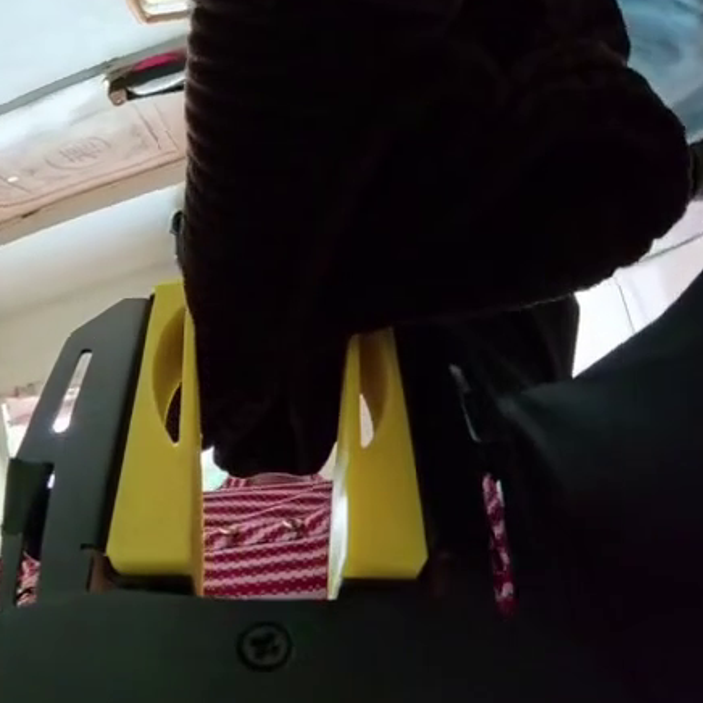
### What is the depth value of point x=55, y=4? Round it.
3 feet

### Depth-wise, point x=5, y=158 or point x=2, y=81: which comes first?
point x=2, y=81

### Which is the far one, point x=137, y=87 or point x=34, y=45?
point x=137, y=87

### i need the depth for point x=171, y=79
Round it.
5 feet

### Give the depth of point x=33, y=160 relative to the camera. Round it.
6 feet

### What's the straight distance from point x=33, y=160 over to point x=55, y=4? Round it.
4 feet

